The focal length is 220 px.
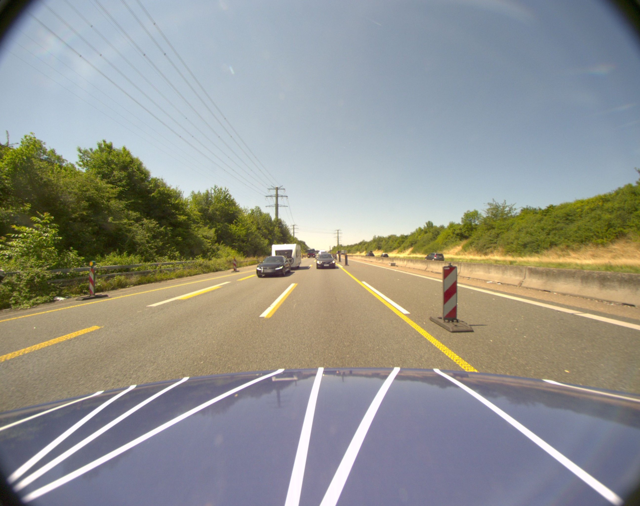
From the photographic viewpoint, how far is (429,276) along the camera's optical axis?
13626 mm

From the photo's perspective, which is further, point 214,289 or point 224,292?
point 214,289

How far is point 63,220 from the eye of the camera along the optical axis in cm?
1219

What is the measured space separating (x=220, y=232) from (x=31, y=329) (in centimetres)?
3395

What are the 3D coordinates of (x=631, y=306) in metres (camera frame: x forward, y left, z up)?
(5.50, -7.61, -1.24)

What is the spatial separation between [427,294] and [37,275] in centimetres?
1478

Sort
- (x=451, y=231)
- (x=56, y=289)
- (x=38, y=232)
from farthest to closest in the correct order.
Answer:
(x=451, y=231)
(x=38, y=232)
(x=56, y=289)

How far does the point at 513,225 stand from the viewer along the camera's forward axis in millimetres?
38261

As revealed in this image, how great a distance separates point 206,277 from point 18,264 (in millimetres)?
9028

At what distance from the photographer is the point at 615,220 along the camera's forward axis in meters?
24.4

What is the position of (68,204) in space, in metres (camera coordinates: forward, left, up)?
(13.22, 14.90, 3.01)

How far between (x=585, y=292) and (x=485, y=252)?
38.9m

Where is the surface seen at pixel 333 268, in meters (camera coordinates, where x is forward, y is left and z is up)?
(22.24, -1.20, -1.26)

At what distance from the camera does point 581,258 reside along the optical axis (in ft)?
80.2

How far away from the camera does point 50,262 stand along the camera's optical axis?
961 cm

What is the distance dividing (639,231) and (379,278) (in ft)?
99.1

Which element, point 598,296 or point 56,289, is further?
point 56,289

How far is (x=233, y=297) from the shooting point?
880 cm

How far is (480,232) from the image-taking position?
44.0 metres

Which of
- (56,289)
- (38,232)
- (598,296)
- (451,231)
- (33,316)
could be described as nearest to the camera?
(598,296)

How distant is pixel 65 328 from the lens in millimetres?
5512

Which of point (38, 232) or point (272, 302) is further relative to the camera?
point (38, 232)

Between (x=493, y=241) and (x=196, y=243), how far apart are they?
152 ft
